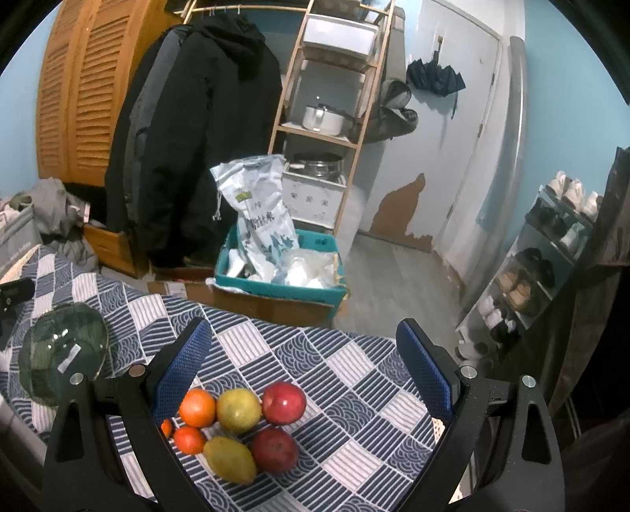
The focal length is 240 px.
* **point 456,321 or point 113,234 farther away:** point 456,321
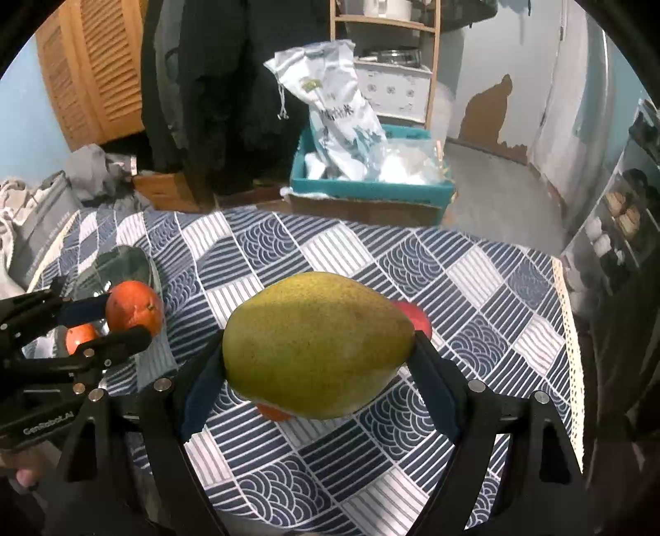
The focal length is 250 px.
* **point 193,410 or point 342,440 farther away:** point 342,440
